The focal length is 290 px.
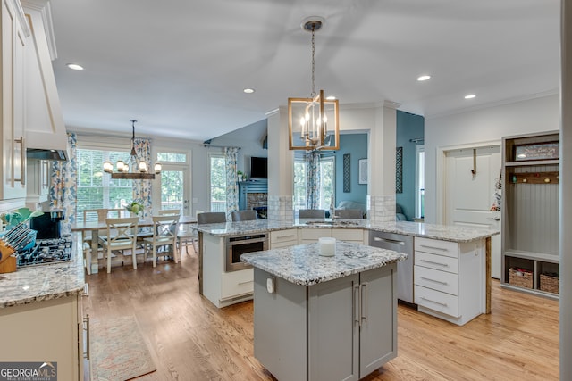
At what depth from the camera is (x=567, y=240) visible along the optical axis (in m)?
0.58

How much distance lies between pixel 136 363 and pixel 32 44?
7.76 feet

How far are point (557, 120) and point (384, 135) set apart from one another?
6.90 ft

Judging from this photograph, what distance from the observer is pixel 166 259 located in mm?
5555

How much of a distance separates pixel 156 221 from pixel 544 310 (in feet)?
17.5

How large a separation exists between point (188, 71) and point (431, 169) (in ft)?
13.2

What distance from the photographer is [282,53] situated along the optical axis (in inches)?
104

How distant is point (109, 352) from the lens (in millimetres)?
2416

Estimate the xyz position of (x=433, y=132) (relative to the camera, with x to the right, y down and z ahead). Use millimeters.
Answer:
(2467, -975, 4871)

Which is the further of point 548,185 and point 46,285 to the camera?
point 548,185

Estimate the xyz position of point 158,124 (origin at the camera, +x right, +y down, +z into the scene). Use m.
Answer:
(-2.42, -1.26, 5.52)

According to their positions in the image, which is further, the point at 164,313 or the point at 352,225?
the point at 352,225

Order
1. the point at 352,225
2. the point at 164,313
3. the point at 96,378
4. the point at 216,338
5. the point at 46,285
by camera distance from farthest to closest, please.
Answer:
the point at 352,225 → the point at 164,313 → the point at 216,338 → the point at 96,378 → the point at 46,285

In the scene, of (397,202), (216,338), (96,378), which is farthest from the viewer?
(397,202)

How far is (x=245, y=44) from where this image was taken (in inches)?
96.7

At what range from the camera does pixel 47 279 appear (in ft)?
5.21

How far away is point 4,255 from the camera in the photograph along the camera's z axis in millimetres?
1677

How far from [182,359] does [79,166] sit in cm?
538

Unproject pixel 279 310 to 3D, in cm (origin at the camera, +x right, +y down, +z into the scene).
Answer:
(-4, 77, 185)

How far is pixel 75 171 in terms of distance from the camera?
583 centimetres

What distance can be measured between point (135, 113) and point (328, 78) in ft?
10.8

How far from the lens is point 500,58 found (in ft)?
8.95

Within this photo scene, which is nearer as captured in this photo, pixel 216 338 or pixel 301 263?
pixel 301 263
